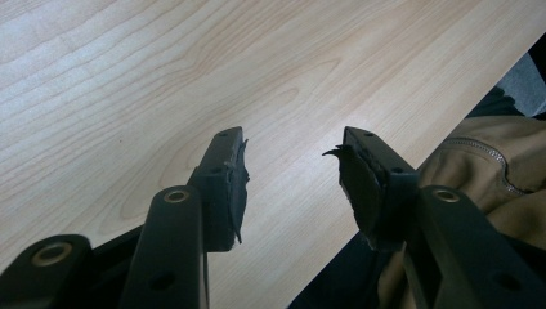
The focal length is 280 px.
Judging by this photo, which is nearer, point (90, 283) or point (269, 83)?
point (90, 283)

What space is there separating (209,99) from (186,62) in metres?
0.030

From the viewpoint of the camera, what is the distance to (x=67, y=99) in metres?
0.170

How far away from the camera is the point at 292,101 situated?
221mm

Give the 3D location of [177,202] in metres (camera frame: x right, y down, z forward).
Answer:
(-0.025, 0.012, 0.072)

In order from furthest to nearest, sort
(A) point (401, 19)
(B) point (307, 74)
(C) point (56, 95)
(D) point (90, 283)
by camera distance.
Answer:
1. (A) point (401, 19)
2. (B) point (307, 74)
3. (C) point (56, 95)
4. (D) point (90, 283)

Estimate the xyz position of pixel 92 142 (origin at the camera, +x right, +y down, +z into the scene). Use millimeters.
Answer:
(-113, -8, 173)

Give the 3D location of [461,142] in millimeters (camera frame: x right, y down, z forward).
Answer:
(200, -13, 295)

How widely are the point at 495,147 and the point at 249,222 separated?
264mm

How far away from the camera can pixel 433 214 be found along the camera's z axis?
66 millimetres

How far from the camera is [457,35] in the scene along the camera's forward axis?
288 mm

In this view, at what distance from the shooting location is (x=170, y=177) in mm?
188

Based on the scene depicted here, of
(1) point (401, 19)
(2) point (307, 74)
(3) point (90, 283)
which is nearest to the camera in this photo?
(3) point (90, 283)

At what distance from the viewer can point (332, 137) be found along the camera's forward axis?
233mm

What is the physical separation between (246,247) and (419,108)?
8.03 inches

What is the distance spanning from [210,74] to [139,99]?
0.051 metres

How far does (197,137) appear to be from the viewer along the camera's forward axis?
0.641 ft

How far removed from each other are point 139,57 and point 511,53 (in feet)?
1.270

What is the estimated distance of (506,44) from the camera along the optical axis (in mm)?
314

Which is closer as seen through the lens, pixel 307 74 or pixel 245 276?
pixel 245 276

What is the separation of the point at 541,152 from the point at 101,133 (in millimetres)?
410

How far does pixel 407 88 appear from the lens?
10.30 inches

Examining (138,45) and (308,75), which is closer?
(138,45)
